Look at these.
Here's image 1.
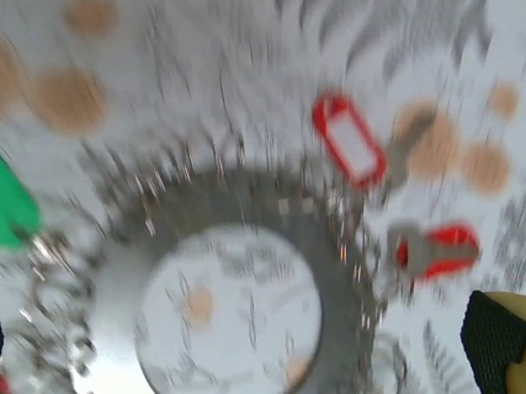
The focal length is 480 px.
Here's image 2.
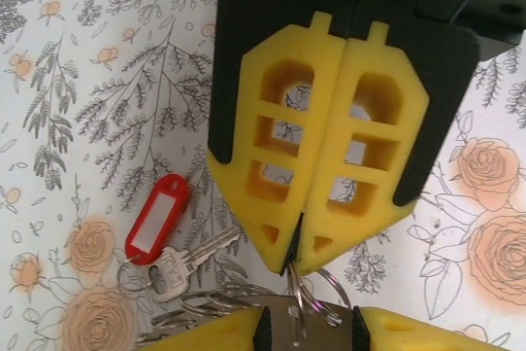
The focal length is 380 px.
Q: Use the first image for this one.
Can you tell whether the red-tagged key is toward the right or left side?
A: Right
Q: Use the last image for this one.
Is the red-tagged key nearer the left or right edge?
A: Left
